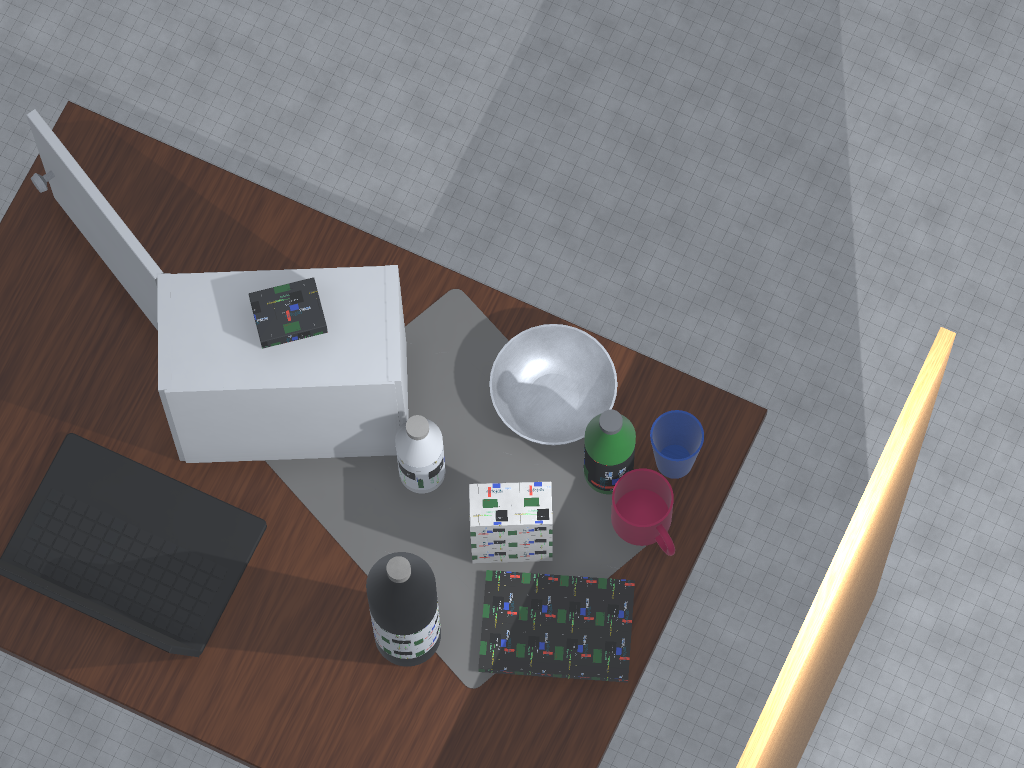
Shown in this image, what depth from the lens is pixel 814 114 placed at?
5.736 metres

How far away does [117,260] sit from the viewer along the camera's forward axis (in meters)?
4.863

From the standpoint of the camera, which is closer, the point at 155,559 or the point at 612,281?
the point at 155,559

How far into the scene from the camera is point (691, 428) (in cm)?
482.5

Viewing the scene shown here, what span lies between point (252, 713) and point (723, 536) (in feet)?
3.292

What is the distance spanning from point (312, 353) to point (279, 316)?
2.49 inches

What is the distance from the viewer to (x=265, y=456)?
487.9cm

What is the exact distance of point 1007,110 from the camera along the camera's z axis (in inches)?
225.81

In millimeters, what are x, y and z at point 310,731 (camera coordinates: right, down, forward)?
(-264, 455, 4773)

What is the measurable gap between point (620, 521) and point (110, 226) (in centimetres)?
76.8

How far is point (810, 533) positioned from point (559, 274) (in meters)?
0.565

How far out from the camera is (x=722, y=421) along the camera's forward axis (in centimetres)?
490.8

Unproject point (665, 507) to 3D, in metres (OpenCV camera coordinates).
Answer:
(0.205, 0.165, 4.862)

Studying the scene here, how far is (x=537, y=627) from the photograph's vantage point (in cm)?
479.6

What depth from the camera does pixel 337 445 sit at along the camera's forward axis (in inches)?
190.78

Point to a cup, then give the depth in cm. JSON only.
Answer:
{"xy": [676, 442], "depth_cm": 488.6}
